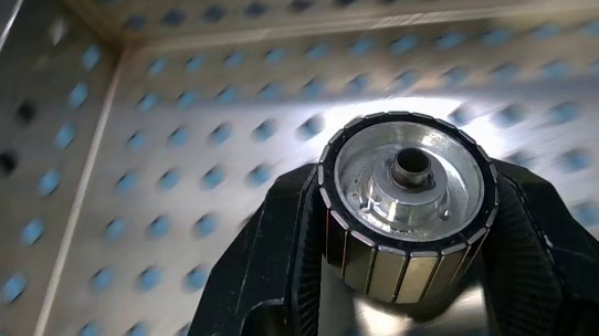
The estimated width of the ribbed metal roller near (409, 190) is 1.2 in.
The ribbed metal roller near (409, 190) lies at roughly 3.2 in from the camera.
